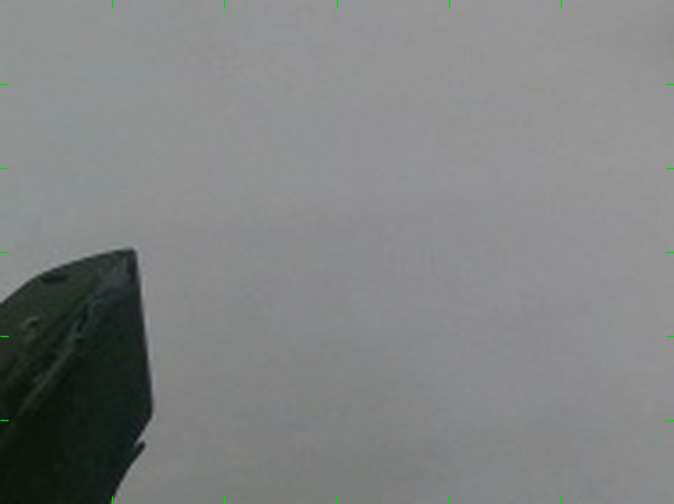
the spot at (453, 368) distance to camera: 6.6 inches
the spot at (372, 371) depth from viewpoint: 6.6 inches
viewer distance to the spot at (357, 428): 6.2 inches
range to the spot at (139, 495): 5.8 inches
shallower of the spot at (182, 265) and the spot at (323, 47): The spot at (182, 265)
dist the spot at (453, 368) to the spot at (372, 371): 0.7 inches
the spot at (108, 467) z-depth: 3.4 inches
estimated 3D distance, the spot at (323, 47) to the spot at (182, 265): 3.6 inches
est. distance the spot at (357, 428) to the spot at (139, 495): 1.8 inches
